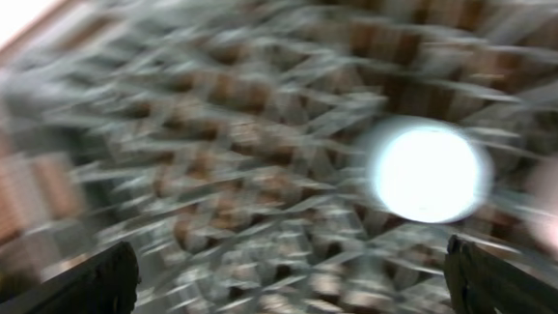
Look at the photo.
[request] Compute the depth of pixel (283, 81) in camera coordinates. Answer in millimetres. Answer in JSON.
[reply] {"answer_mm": 284}
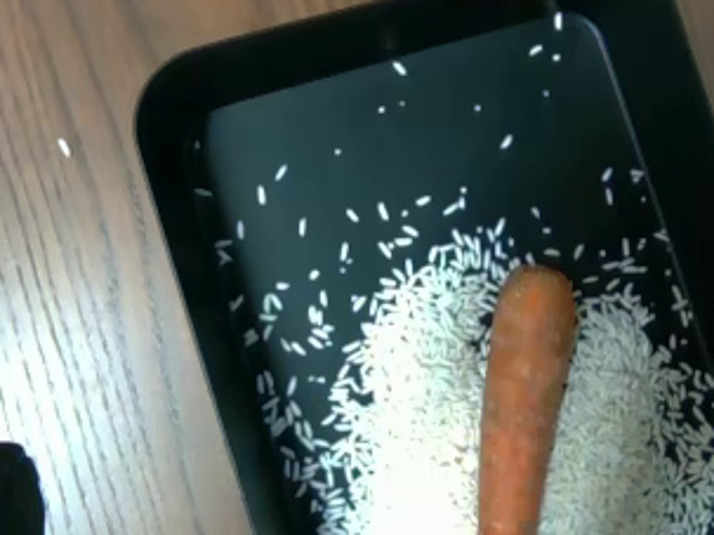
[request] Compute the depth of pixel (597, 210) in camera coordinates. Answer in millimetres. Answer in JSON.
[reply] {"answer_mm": 287}
